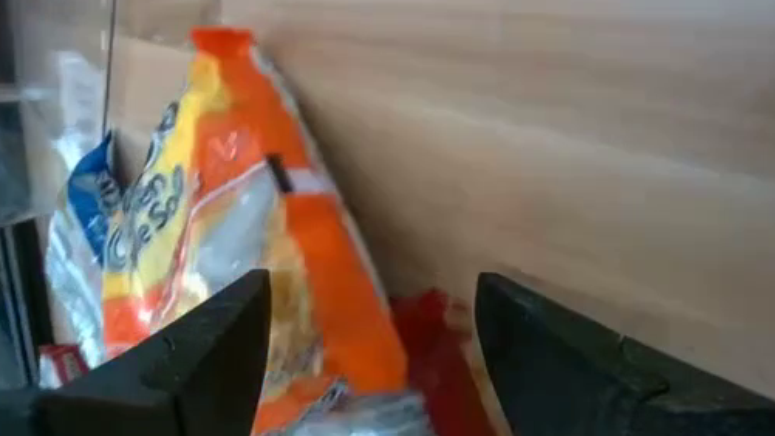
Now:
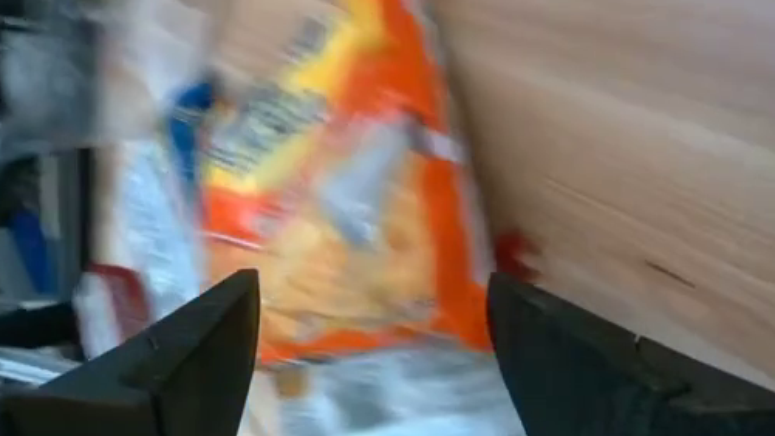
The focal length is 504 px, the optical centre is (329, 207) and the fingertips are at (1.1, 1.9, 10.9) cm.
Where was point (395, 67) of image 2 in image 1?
[248, 118]
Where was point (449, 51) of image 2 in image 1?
[298, 94]
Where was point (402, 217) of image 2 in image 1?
[282, 267]
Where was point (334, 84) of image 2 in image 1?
[196, 151]
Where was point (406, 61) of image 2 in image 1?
[257, 111]
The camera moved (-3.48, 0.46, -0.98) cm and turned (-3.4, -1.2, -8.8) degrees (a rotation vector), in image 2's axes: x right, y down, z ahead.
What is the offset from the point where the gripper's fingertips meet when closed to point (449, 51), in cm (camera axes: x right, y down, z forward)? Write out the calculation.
In image 1: (298, 94)
Lens distortion: small
Without the rotation = (298, 94) rotated by (3.4, 1.2, 8.8) degrees = (328, 60)
Parallax in x = 328 − 449 = -121 px
Pixels from centre = 328 − 329 = -1 px
Depth = (focal length × move right − pixels from centre × move ahead) ÷ parallax = (504 × (-3.48) − (-1) × (-0.98)) ÷ (-121) = (-1753.92 − 0.98) ÷ (-121) = -1754.9 ÷ (-121) = 14.5 cm
Right of the camera = (x − centre x) × depth ÷ focal length = (449 − 329) × 14.5 ÷ 504 = 3.5 cm
Down from the camera = (y − centre y) × depth ÷ focal length = (51 − 207) × 14.5 ÷ 504 = -4.5 cm
From the fingertips = (right, down, depth) − fingertips = (3.5, -4.5, 14.5) − (1.1, 1.9, 10.9) = (2.4, -6.4, 3.6) cm
Between the fingers? no
